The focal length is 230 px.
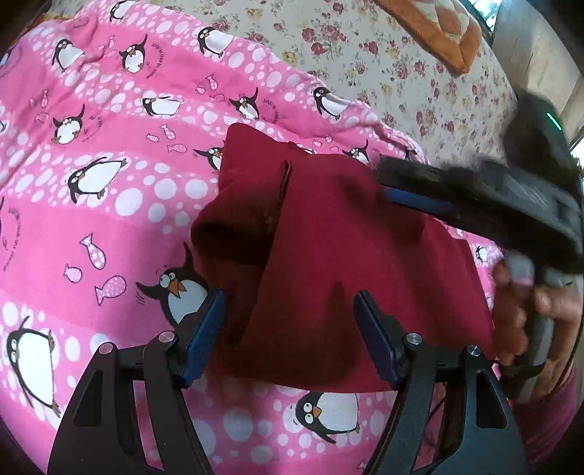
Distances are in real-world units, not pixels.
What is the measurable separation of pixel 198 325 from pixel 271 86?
29.1 centimetres

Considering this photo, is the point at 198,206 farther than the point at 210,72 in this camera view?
No

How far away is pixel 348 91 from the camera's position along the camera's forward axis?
293 mm

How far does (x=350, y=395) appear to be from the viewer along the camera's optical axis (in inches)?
4.95

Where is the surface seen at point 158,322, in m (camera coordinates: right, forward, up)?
(-0.071, 0.101, -0.045)

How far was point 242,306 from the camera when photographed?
4.92 inches

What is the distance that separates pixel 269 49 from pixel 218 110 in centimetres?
12.9

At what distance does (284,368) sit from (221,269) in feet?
0.226

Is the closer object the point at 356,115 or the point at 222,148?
the point at 222,148

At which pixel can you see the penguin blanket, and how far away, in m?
[109, 204], 0.114 m

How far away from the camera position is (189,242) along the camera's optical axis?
136mm

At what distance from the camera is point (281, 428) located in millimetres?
97

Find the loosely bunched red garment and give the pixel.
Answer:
[328, 238]

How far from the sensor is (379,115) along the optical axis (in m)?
0.322

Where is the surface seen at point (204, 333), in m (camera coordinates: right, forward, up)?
(-0.035, 0.082, -0.039)

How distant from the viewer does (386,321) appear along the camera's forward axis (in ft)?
0.281

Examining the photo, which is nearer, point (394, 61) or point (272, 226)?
point (272, 226)

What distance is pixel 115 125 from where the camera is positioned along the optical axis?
0.512ft

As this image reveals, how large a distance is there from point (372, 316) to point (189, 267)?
0.106 meters
